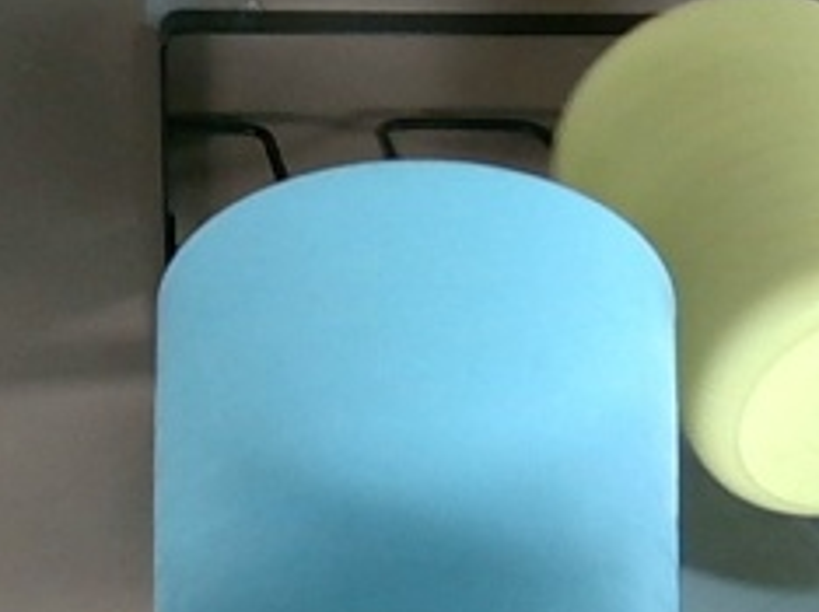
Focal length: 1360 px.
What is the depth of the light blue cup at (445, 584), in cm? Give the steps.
True size ≈ 6.0 cm
Endpoints: (155, 584), (673, 584)
Size in the image = 673 − 155 = 518 px
Depth = focal length × true size / size in the image = 1360 × 6.0 / 518 = 15.8 cm
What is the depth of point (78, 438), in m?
0.385
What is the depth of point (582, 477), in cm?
15.3
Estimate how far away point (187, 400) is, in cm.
16.3
